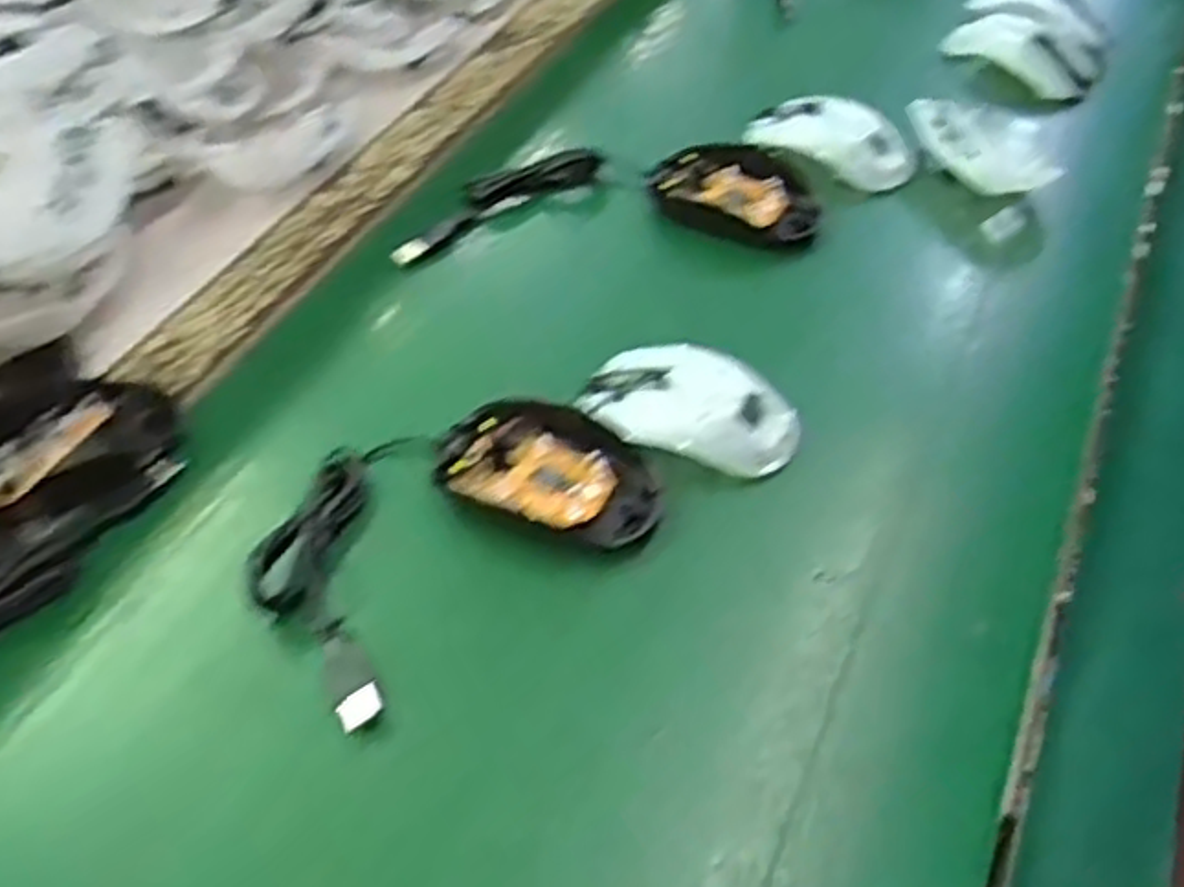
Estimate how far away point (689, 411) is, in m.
0.476
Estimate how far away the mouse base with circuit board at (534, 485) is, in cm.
46.9
